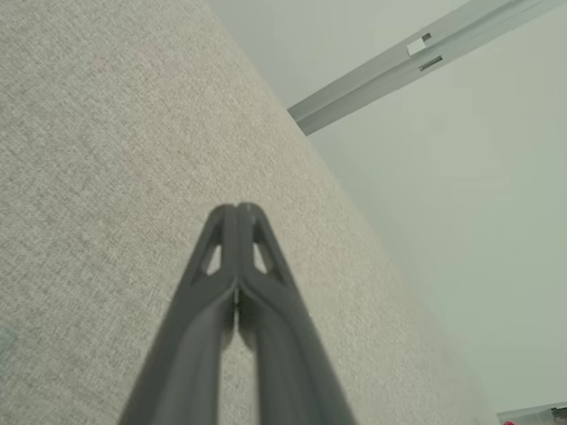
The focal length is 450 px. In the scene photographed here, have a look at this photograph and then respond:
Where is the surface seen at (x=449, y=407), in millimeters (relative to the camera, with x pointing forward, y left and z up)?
(454, -159, -187)

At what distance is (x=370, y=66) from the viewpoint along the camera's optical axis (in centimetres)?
68.8

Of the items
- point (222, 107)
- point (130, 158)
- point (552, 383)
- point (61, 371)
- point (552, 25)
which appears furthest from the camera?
point (552, 383)

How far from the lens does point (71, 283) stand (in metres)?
0.15

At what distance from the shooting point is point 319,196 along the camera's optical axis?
1.241ft

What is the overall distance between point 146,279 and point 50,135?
7.0 centimetres

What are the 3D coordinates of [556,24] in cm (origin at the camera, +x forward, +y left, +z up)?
(62.6, -36.5, 25.2)

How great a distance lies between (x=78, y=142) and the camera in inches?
6.84

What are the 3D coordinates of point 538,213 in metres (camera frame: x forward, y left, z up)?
(0.802, -0.427, -0.002)

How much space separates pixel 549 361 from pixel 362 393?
916mm

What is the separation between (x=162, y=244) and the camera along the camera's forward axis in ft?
0.64

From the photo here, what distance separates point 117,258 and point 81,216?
22 millimetres

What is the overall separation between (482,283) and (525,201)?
20.8 centimetres

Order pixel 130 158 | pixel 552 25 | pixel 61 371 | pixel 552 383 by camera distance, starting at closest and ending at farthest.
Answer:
pixel 61 371 → pixel 130 158 → pixel 552 25 → pixel 552 383

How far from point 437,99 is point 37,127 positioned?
2.143 ft

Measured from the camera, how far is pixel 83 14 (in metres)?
0.21

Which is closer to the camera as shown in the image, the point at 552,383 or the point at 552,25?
the point at 552,25

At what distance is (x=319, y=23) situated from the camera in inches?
25.42

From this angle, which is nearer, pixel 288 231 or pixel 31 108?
pixel 31 108

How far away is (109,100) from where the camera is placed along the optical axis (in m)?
0.20

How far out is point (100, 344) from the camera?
0.501 ft

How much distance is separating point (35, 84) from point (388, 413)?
30.0cm

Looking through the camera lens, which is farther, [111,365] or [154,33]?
[154,33]
